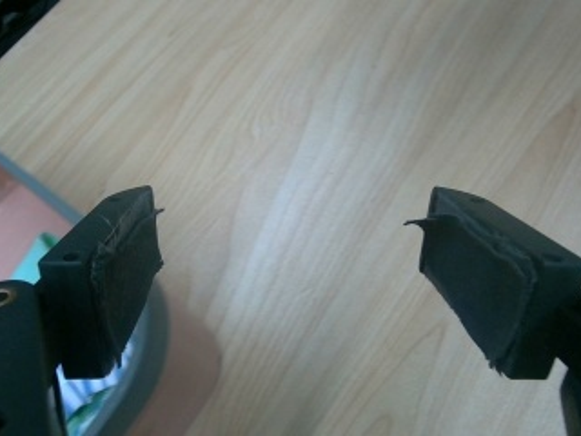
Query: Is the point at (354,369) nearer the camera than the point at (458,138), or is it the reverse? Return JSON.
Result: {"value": "point at (354,369)"}
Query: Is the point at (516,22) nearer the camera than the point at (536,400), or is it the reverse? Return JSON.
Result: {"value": "point at (536,400)"}
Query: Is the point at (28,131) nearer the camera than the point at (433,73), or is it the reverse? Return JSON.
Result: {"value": "point at (433,73)"}
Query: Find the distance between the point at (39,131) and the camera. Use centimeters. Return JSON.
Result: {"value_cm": 32}
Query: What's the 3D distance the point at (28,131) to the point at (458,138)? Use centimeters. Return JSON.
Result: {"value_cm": 34}
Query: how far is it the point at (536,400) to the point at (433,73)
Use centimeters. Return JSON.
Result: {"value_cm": 19}
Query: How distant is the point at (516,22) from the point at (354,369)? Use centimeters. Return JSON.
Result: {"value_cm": 24}
